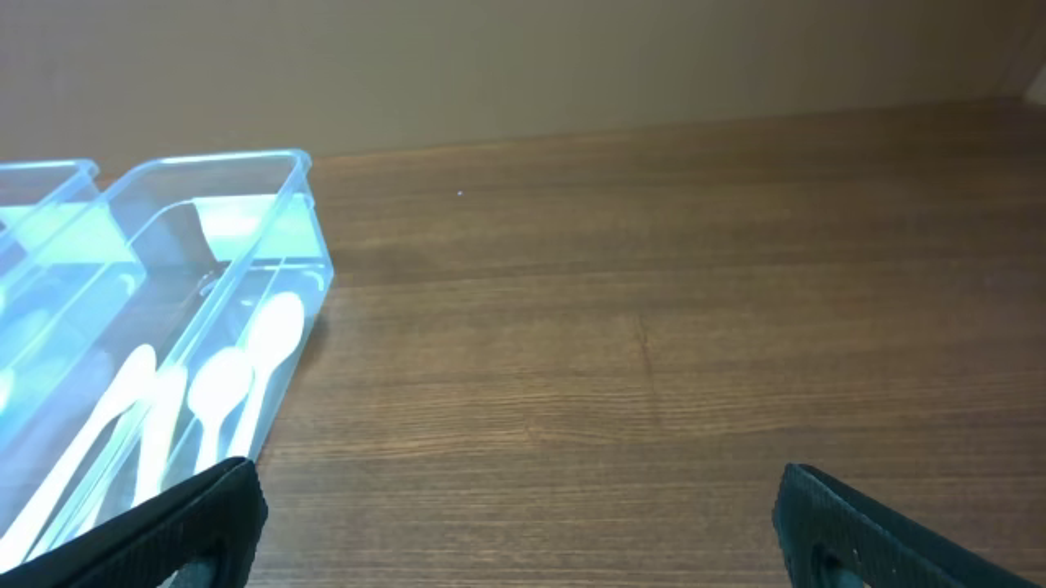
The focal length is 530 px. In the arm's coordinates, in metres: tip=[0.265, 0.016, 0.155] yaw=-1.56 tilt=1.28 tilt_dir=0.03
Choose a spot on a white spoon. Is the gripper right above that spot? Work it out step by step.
White spoon: at (278, 325)
Spot straight below the gripper: below the image
Offset right in the image ≈ -0.174 m
Offset up in the image ≈ 0.204 m
Image right, in the arm's axes = (cos(yaw), sin(yaw)) = (cos(-1.56), sin(-1.56)) = (0.011, -1.000)
Image up, in the arm's axes = (-sin(yaw), cos(yaw)) = (1.000, 0.011)
Move = offset right × image right + offset up × image up = -0.174 × (0.011, -1.000) + 0.204 × (1.000, 0.011) = (0.202, 0.176) m
New position = tip + move = (0.265, 0.016) + (0.202, 0.176) = (0.467, 0.192) m
Distance to move = √(0.202² + 0.176²) = 0.268 m
Lined up (within 0.02 m)? 0.268 ≥ 0.02, so no
